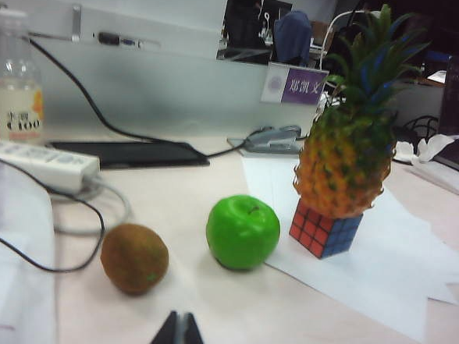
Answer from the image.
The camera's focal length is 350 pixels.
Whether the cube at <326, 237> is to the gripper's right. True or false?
true
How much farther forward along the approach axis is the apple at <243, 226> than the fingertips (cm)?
22.3 centimeters
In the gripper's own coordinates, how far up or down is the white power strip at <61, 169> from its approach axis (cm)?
12.4 centimeters down
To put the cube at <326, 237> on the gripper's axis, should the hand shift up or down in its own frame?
down
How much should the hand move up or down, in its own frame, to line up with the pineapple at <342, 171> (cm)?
9.8 centimeters down
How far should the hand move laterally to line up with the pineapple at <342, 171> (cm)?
14.1 centimeters to the right
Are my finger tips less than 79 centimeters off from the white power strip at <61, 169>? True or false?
true
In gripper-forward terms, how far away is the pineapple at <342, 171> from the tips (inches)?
10.6 inches
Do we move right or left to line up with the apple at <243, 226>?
right
